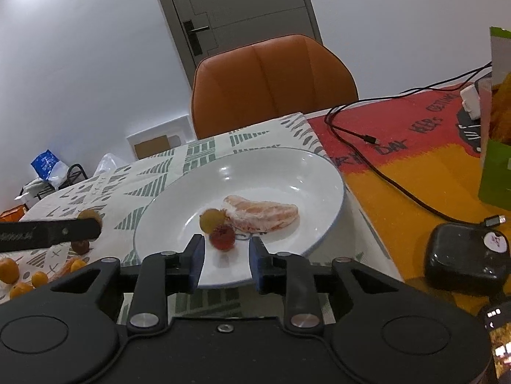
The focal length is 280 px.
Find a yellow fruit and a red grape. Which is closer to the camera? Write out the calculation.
Yellow fruit: pixel (211, 220), depth ~ 26.1 cm
Red grape: pixel (222, 237), depth ~ 23.7 cm
Compare the depths: 23.7 < 26.1
Closer to the camera: red grape
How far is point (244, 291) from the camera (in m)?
0.205
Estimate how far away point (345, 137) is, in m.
0.386
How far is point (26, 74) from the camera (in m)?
1.566
